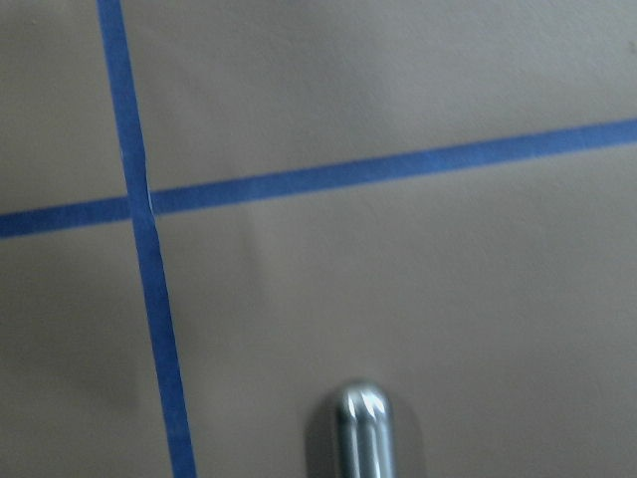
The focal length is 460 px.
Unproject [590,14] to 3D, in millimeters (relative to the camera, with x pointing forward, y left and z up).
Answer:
(183, -108, 91)

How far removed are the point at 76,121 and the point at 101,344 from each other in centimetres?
9.1

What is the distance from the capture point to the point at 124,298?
18.9cm

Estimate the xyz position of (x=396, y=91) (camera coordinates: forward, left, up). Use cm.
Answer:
(18.5, -3.1, 6.0)

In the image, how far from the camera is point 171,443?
7.51 inches

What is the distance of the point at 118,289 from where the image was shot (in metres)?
0.189

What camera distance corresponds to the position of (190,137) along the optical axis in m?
0.187

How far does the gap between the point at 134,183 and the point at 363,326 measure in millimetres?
109

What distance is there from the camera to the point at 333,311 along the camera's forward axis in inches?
7.41

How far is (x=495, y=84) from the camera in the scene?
0.606 feet

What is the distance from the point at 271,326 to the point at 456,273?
3.07 inches

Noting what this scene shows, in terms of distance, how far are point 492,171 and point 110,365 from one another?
0.571 ft

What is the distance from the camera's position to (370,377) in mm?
189

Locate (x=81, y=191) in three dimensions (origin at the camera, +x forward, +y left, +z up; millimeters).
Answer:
(188, 96, 20)

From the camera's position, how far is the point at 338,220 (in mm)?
187

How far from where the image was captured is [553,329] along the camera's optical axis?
18.8 cm

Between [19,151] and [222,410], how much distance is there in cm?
13.4

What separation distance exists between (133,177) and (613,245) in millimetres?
196
